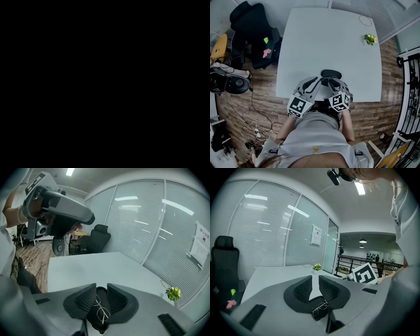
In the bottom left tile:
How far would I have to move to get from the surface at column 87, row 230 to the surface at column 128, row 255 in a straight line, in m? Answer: Around 1.604 metres.
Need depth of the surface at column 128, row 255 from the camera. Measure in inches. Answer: Its depth is about 34.2 inches.
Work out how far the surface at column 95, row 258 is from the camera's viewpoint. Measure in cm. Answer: Looks like 51.9 centimetres.
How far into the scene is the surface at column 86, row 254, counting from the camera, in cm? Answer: The depth is 52.8 centimetres.
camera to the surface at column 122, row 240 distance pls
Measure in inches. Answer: I'd estimate 36.5 inches.
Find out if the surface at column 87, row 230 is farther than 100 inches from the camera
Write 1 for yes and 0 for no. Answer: 0
